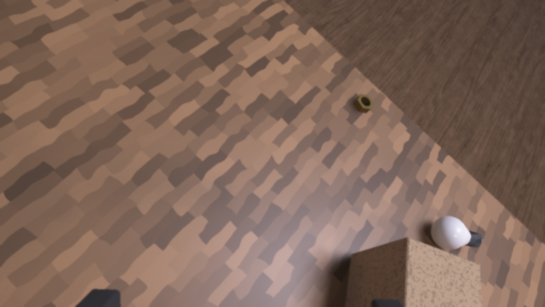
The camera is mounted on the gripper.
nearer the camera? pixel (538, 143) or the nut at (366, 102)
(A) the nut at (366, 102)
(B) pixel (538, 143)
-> A
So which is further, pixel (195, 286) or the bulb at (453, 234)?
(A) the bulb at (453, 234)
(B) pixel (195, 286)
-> A
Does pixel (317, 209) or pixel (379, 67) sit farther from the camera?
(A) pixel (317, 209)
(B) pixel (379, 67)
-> B
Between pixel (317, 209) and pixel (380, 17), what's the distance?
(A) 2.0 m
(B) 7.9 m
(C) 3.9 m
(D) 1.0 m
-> A
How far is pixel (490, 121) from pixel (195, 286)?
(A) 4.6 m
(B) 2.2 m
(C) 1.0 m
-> B
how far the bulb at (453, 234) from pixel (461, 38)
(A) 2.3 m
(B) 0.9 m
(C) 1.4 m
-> A
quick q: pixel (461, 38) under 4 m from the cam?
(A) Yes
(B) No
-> A
